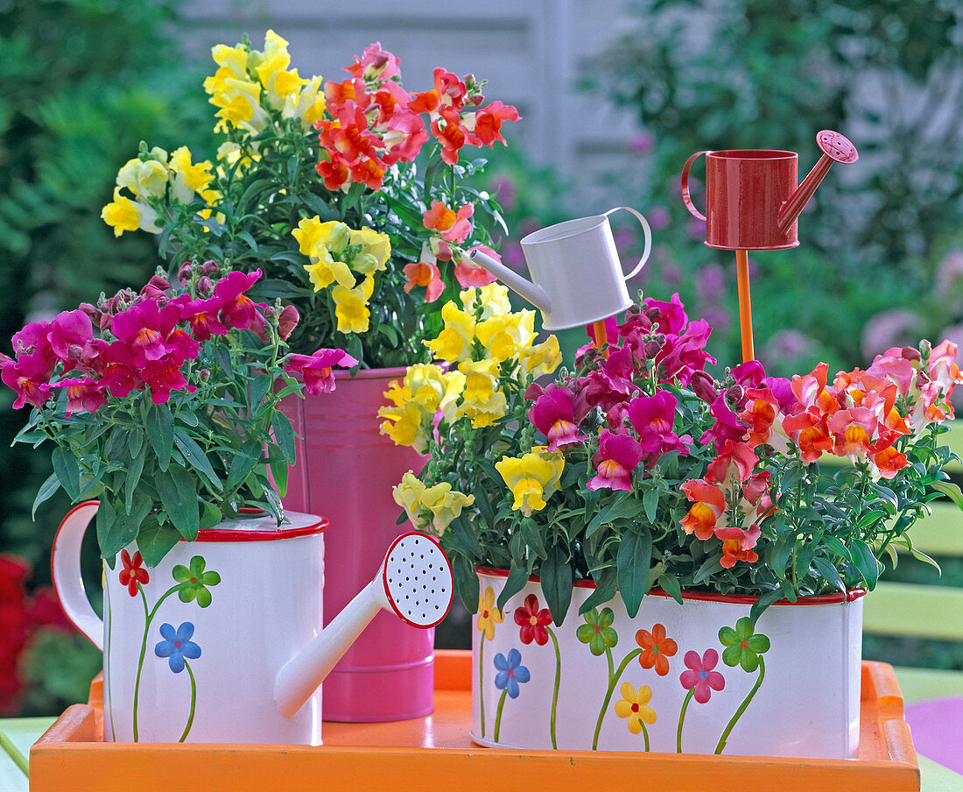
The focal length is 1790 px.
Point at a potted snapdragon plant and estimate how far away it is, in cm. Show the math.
Pixel: (344, 272)
Edge pixels: (271, 31), (387, 715)
Apparent size = sqrt((387 - 271)^2 + (715 - 31)^2) = 694 px
Physical size: about 53.6 cm
Depth = focal length * physical size / apparent size = 1790 * 53.6 / 694 = 138.2 cm
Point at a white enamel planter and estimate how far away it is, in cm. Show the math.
Pixel: (667, 674)
Edge pixels: (474, 668), (858, 679)
Apparent size = sqrt((858 - 474)^2 + (679 - 668)^2) = 384 px
Physical size: about 26.2 cm
Depth = focal length * physical size / apparent size = 1790 * 26.2 / 384 = 122.1 cm
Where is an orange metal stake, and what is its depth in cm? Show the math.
Pixel: (744, 305)
Edge pixels: (741, 251), (748, 361)
Apparent size = sqrt((748 - 741)^2 + (361 - 251)^2) = 110 px
Physical size: about 8.1 cm
Depth = focal length * physical size / apparent size = 1790 * 8.1 / 110 = 131.8 cm
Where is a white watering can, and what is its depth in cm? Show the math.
Pixel: (234, 625)
Edge pixels: (98, 646), (451, 594)
Apparent size = sqrt((451 - 98)^2 + (646 - 594)^2) = 357 px
Physical size: about 25.0 cm
Depth = focal length * physical size / apparent size = 1790 * 25.0 / 357 = 125.4 cm
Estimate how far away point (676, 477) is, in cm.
121.1
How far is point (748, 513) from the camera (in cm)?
118.3
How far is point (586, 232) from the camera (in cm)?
130.2
